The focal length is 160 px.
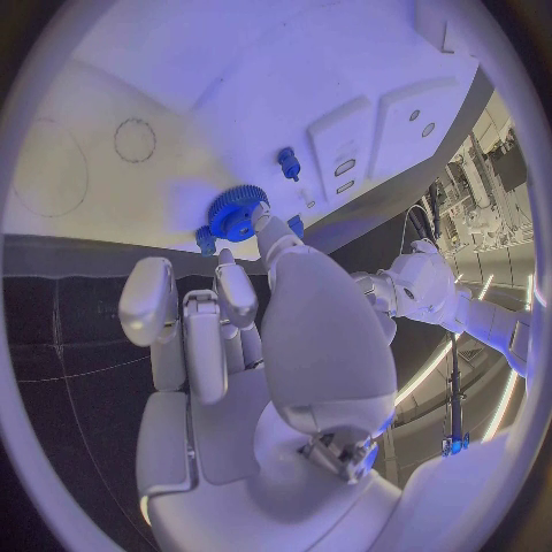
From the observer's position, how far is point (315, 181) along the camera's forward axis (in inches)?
5.91

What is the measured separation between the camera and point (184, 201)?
0.350 ft

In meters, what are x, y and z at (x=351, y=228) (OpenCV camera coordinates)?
(0.223, -0.104, 0.387)

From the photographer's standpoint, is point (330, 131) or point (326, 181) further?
point (326, 181)

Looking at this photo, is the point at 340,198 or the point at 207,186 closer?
the point at 207,186

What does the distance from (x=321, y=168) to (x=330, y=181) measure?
2.7 cm

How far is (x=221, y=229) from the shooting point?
140mm

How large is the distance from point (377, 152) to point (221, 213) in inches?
6.48

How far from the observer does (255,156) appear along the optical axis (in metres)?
0.10

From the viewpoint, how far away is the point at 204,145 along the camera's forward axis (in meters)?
0.07

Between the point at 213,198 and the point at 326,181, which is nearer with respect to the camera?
the point at 213,198

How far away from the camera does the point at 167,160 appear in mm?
71

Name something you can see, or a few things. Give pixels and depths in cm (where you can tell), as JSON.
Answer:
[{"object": "board", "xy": [174, 81]}, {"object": "small blue peg", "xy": [288, 165], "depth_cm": 10.2}, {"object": "gear", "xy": [238, 212], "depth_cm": 12.7}]

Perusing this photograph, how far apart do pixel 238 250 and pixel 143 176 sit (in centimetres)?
17.1

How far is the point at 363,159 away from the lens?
0.417 feet

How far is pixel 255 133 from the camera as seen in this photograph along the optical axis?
3.26 inches

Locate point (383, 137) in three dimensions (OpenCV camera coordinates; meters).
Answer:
(0.105, -0.103, 0.099)

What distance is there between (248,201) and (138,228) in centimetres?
9.9
